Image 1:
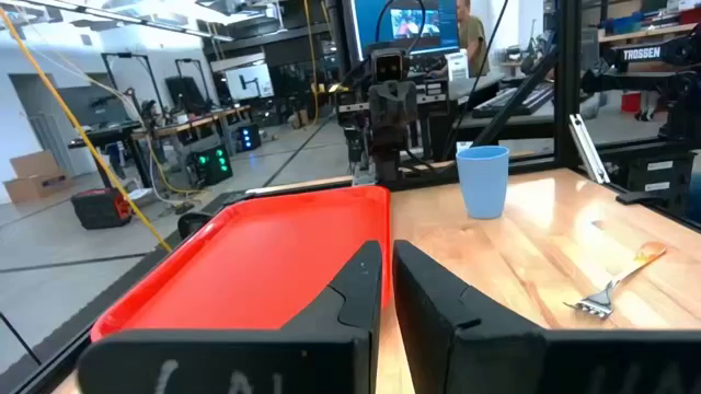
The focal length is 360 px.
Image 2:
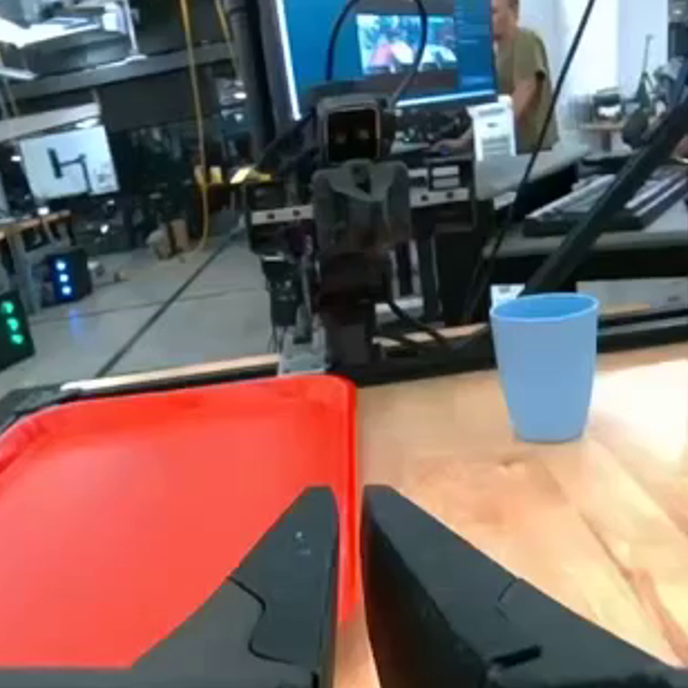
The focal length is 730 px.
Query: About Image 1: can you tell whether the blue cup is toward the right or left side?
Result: right
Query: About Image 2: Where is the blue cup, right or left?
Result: right
